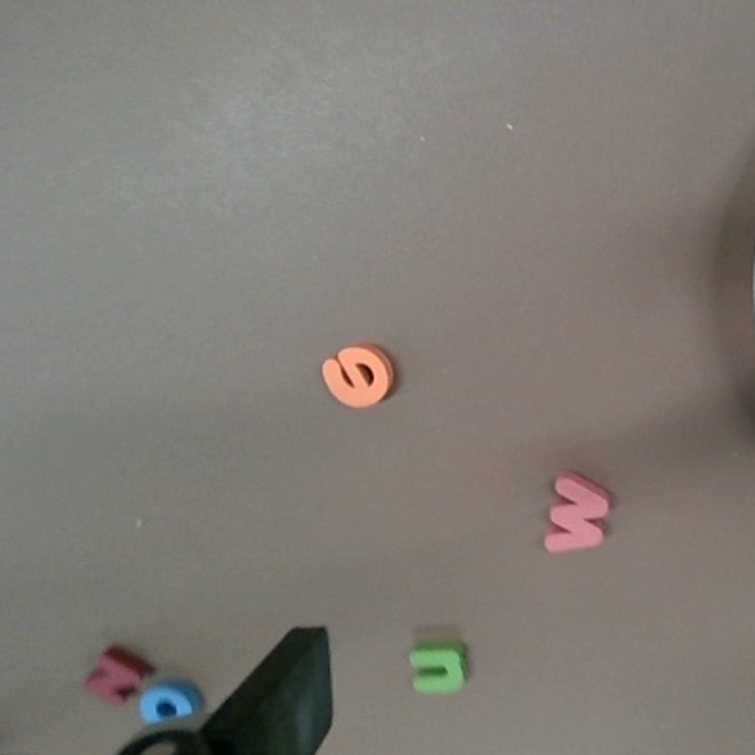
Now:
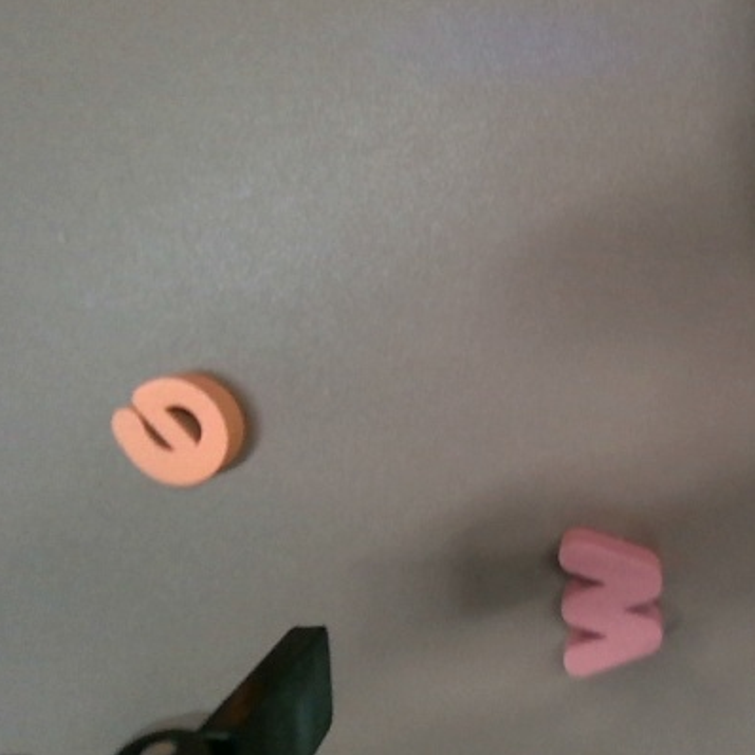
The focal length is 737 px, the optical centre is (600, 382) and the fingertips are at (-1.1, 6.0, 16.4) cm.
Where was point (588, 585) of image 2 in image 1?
[567, 503]
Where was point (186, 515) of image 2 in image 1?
[358, 425]
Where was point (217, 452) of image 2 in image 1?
[380, 391]
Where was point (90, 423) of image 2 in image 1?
[311, 364]
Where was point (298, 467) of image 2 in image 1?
[422, 405]
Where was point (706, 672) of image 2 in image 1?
[625, 560]
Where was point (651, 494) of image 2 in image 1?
[612, 459]
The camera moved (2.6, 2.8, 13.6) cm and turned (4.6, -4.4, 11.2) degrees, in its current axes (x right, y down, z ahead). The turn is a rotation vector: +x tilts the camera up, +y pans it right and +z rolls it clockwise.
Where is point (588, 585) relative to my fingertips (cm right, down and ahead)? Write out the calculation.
In image 1: (567, 503)
Lens distortion: small
Without the rotation = (567, 503) rotated by (-4.6, 4.4, -11.2) degrees = (654, 563)
Disparity in x = 654 − 588 = 66 px
Pixels from centre = 654 − 600 = 54 px
Depth = (focal length × move right − pixels from centre × move ahead) ÷ disparity = (737 × 2.6 − 54 × 13.6) ÷ 66 = (1916.2 − 734.4) ÷ 66 = 1181.8 ÷ 66 = 17.9 cm
Right of the camera = (x − centre x) × depth ÷ focal length = (588 − 600) × 17.9 ÷ 737 = -0.3 cm
Down from the camera = (y − centre y) × depth ÷ focal length = (585 − 382) × 17.9 ÷ 737 = 4.9 cm
Offset = (right, down, depth) − fingertips = (-0.3, 4.9, 17.9) − (-1.1, 6.0, 16.4) = (0.8, -1.1, 1.5) cm
Between the fingers? no
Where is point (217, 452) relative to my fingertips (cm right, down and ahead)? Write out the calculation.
In image 1: (380, 391)
Lens distortion: small
Without the rotation = (380, 391) rotated by (-4.6, 4.4, -11.2) degrees = (450, 486)
Disparity in x = 450 − 217 = 233 px
Pixels from centre = 450 − 600 = -150 px
Depth = (focal length × move right − pixels from centre × move ahead) ÷ disparity = (737 × 2.6 − (-150) × 13.6) ÷ 233 = (1916.2 − (-2040)) ÷ 233 = 3956.2 ÷ 233 = 17.0 cm
Right of the camera = (x − centre x) × depth ÷ focal length = (217 − 600) × 17.0 ÷ 737 = -8.8 cm
Down from the camera = (y − centre y) × depth ÷ focal length = (452 − 382) × 17.0 ÷ 737 = 1.6 cm
Offset = (right, down, depth) − fingertips = (-8.8, 1.6, 17.0) − (-1.1, 6.0, 16.4) = (-7.7, -4.4, 0.6) cm
Between the fingers? no
